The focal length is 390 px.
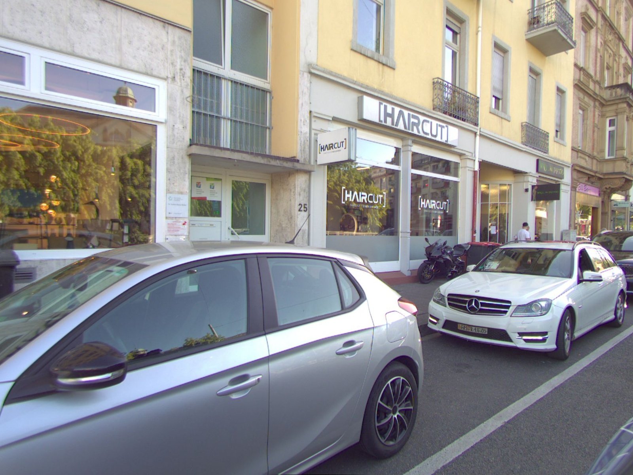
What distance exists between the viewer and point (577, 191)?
18339 millimetres

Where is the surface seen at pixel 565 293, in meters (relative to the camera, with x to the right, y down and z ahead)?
(3.14, 0.68, 4.96)

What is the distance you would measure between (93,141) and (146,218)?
4683mm

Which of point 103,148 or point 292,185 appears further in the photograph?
point 103,148

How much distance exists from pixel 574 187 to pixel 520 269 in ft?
50.6

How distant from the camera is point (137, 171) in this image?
7342 mm

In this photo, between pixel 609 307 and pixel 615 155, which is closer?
pixel 609 307

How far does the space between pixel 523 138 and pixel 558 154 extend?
3.17m

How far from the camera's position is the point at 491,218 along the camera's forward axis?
57.5 feet

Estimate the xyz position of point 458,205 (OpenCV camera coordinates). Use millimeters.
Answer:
(4418, -965, 12224)

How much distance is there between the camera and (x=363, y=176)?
16121 mm

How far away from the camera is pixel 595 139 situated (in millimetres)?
20167

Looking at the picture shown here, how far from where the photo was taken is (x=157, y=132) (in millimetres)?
5852

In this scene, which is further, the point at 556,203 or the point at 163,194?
the point at 556,203

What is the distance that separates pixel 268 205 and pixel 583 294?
18.7 ft

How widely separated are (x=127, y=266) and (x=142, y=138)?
5.95 metres

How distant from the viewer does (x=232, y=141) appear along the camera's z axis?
25.0 feet

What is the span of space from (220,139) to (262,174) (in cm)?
112

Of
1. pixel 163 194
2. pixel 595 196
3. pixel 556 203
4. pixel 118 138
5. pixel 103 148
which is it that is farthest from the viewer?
pixel 595 196

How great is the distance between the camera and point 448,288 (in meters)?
5.57

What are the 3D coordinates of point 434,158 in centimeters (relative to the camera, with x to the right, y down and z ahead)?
(400, -257, 1330)

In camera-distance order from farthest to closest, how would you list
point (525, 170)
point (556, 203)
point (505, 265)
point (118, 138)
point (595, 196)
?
point (595, 196)
point (556, 203)
point (525, 170)
point (118, 138)
point (505, 265)

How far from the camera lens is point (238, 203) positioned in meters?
9.47
